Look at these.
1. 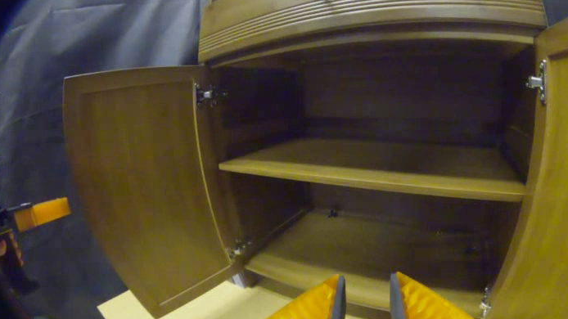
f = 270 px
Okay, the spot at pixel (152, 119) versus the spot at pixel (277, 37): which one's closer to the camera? The spot at pixel (277, 37)
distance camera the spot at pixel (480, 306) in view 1 26 cm
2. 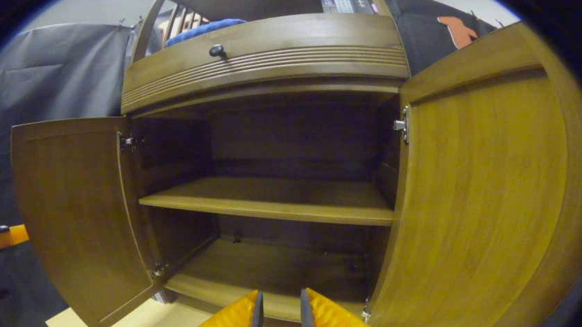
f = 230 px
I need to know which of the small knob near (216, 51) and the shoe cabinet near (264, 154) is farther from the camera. The shoe cabinet
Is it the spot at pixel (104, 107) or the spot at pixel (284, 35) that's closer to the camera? The spot at pixel (284, 35)
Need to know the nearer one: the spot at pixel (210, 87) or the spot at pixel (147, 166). The spot at pixel (210, 87)
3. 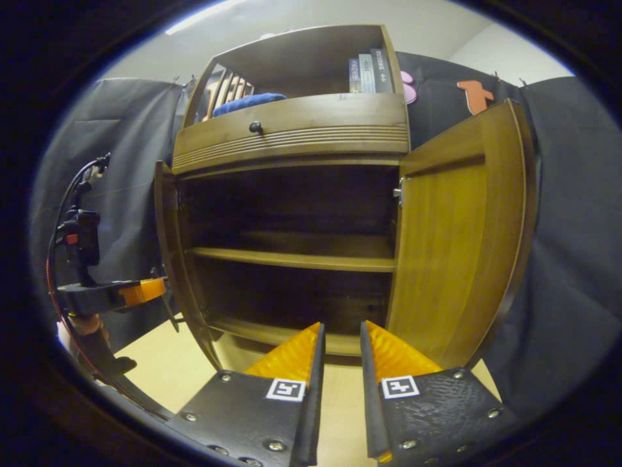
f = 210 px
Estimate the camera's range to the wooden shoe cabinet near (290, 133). 32 cm
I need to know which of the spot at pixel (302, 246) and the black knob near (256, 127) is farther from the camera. The spot at pixel (302, 246)
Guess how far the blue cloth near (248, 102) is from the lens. 35 cm
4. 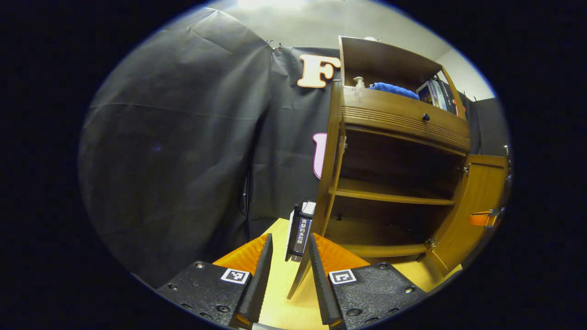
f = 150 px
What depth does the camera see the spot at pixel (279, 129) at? 76 cm
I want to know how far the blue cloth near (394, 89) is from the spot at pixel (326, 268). 55 cm
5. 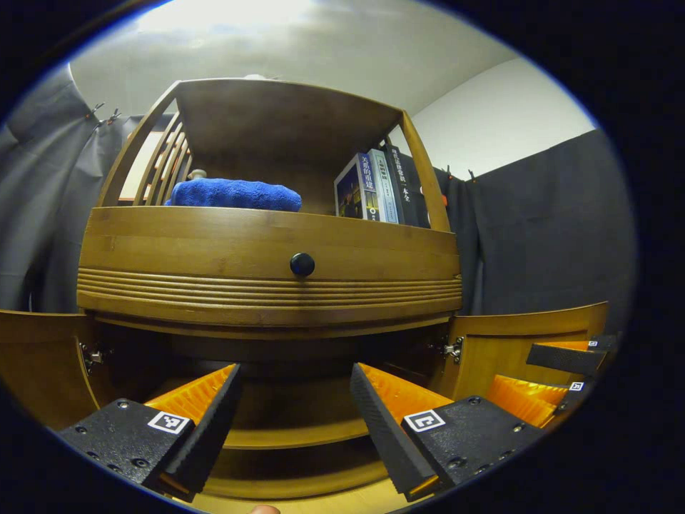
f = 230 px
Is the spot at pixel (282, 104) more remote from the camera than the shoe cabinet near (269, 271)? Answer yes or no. Yes
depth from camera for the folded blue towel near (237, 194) 25 cm
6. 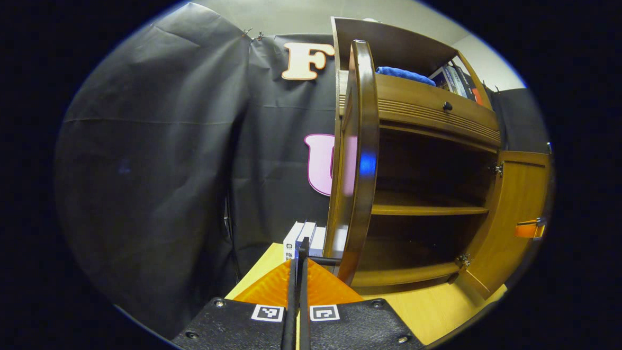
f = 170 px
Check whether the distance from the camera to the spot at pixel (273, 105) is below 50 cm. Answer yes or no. No
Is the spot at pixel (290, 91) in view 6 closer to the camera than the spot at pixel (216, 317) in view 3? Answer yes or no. No
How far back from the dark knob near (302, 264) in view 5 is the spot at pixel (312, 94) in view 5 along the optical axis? 17 cm
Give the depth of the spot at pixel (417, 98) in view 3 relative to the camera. 57 cm
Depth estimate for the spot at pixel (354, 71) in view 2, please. 26 cm
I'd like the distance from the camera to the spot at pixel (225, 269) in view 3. 62 cm
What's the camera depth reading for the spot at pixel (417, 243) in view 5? 30 cm
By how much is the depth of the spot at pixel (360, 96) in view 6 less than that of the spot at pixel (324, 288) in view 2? 31 cm
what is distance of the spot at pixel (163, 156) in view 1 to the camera 39 cm
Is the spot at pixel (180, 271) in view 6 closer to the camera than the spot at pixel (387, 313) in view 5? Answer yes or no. No
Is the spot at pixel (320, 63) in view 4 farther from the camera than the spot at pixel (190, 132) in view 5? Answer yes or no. Yes
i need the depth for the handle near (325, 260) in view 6 14 cm
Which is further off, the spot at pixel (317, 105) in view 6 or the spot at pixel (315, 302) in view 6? The spot at pixel (317, 105) in view 6
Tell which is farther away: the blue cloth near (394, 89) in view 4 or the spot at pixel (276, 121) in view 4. The spot at pixel (276, 121) in view 4
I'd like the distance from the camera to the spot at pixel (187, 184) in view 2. 51 cm
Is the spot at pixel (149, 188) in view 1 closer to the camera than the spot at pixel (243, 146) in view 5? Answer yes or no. Yes
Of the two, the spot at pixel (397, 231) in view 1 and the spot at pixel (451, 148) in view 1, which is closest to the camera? The spot at pixel (451, 148) in view 1
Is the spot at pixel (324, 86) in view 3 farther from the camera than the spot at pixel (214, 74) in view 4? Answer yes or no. Yes
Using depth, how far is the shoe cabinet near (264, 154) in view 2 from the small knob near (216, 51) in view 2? 38 cm
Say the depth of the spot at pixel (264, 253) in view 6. 67 cm
